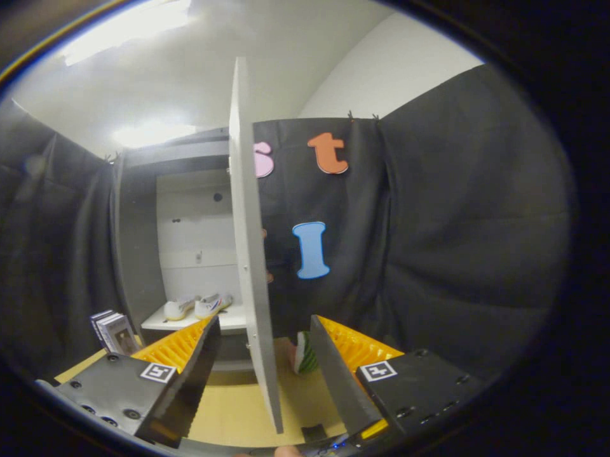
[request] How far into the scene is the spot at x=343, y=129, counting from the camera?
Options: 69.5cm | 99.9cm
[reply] 99.9cm
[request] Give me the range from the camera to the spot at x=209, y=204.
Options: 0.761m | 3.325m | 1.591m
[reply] 0.761m
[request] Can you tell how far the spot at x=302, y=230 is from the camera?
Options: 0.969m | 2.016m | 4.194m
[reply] 0.969m
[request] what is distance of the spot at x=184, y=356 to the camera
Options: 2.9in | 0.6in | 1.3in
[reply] 2.9in
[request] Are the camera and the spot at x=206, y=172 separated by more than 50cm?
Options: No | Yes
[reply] Yes
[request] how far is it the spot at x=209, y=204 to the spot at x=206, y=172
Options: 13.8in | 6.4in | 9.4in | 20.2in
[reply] 6.4in
